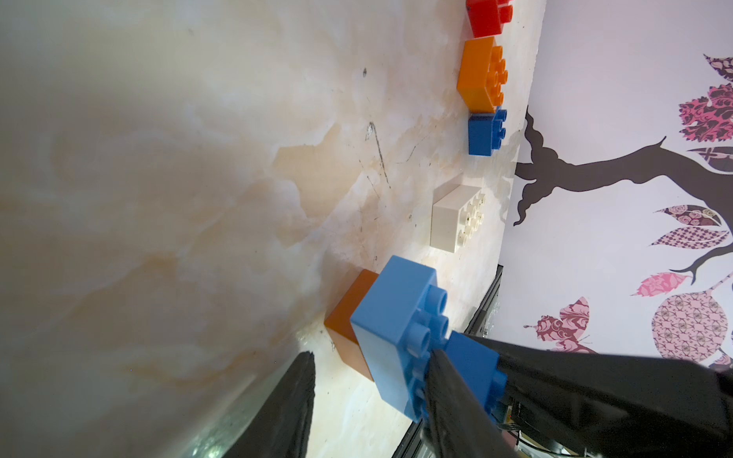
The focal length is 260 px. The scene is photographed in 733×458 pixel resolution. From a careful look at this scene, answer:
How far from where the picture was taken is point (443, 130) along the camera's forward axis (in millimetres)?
175

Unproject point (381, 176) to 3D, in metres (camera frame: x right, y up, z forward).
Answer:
(0.007, 0.023, 0.121)

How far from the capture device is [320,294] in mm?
103

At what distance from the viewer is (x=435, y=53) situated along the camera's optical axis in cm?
14.2

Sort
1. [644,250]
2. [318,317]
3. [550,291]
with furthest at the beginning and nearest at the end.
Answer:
1. [550,291]
2. [644,250]
3. [318,317]

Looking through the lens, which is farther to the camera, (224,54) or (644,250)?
(644,250)

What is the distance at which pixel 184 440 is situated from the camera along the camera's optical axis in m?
0.070

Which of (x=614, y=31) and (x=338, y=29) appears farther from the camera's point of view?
(x=614, y=31)

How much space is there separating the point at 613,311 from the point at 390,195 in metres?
0.651

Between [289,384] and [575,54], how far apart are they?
0.690m

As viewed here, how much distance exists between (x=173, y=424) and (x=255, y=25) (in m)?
0.093

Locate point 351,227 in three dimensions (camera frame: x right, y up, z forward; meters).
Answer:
(-0.006, 0.001, 0.110)

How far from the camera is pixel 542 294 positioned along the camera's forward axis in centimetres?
59.9

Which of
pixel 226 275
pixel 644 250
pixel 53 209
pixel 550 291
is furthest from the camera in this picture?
pixel 550 291

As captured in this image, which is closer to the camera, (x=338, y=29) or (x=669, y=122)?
(x=338, y=29)

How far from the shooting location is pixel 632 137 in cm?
47.3

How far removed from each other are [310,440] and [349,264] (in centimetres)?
7.3

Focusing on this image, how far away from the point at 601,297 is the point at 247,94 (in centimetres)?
71.5

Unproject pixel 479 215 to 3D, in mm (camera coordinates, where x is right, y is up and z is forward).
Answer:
(93, 11, 217)

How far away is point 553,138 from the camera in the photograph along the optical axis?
1.760 ft

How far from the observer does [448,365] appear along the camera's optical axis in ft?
0.279

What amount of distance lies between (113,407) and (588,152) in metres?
0.689
